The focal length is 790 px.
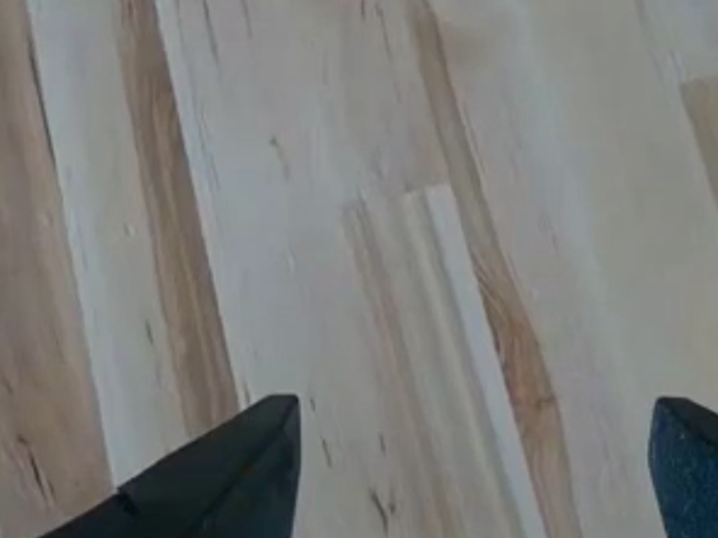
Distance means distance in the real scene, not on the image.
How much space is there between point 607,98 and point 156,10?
165mm

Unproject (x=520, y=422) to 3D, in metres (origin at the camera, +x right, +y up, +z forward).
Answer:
(0.054, -0.051, 0.255)

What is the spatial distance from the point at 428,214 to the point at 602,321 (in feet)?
0.23

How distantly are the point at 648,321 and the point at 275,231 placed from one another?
132 mm

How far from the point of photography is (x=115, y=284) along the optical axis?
0.872 ft

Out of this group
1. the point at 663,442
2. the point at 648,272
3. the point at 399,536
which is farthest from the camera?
the point at 648,272

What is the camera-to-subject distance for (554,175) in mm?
276

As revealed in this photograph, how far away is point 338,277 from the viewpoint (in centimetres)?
26.7

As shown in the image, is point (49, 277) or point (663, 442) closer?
point (663, 442)

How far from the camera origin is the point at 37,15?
0.29m

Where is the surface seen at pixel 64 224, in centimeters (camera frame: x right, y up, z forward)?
(-9.8, 1.5, 27.1)

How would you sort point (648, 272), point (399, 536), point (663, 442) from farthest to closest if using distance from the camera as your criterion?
point (648, 272) → point (399, 536) → point (663, 442)

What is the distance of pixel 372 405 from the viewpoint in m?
0.26

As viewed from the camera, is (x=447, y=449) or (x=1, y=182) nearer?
(x=447, y=449)

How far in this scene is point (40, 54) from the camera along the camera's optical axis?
285mm

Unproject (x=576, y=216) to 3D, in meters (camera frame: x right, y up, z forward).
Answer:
(0.076, 0.018, 0.272)

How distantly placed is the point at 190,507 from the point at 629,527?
21.3 centimetres

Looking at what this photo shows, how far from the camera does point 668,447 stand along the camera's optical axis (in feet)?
0.32

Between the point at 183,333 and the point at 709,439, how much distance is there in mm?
201

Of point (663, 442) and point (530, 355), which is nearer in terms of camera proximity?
point (663, 442)

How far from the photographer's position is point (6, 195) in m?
0.27

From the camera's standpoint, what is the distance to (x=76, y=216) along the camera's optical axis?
0.27m

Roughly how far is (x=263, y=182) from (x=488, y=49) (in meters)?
0.10
